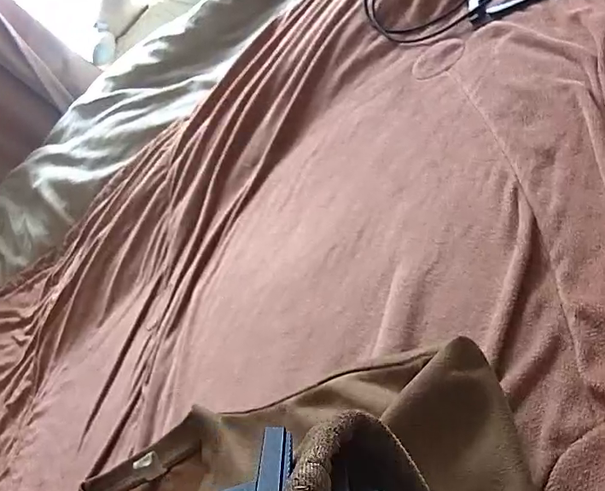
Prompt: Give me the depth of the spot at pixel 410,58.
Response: 44.9 cm.

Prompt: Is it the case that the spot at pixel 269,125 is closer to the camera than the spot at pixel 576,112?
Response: No.

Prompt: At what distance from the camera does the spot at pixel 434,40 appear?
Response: 43.7 cm.

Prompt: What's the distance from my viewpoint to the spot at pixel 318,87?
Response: 54.6 cm.

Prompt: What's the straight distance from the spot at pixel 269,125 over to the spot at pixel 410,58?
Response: 17.7 cm.

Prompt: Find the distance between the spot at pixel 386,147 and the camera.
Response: 38.5 cm.

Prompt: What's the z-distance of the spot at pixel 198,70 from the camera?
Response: 97.4 cm.

